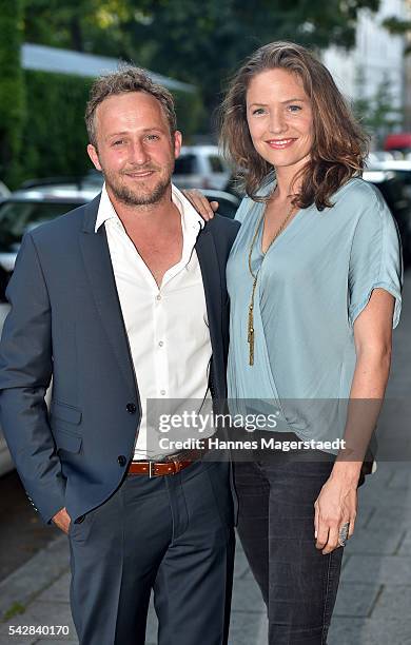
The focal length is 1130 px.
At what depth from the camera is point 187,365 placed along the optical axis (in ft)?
10.4

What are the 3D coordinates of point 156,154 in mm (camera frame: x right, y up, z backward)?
(-138, 472, -3176)

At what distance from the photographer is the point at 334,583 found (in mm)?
3018

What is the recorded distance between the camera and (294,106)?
3098mm

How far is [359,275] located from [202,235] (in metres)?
0.61

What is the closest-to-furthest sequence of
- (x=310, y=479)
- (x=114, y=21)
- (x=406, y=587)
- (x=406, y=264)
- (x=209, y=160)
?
(x=310, y=479) → (x=406, y=587) → (x=406, y=264) → (x=209, y=160) → (x=114, y=21)

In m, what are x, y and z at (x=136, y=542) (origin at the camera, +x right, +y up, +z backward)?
(-0.19, -0.60, -3.10)

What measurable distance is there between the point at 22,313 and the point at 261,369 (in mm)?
670

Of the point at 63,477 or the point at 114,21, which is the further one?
the point at 114,21

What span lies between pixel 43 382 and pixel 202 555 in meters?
0.66

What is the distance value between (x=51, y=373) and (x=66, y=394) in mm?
103

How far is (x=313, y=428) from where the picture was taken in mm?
3000

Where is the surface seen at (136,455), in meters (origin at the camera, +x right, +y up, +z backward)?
(-0.19, -0.37, -3.12)

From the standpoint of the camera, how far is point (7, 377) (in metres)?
3.13

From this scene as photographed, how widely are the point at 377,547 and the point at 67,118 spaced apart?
833 inches

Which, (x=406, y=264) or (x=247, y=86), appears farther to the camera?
(x=406, y=264)

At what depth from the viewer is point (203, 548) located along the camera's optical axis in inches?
125

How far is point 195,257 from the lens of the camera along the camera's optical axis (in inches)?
129

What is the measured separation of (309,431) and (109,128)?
3.34 ft

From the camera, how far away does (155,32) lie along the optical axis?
1622 inches

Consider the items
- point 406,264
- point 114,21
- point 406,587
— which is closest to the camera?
point 406,587

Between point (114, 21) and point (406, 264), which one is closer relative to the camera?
point (406, 264)

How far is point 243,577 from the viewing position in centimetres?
506
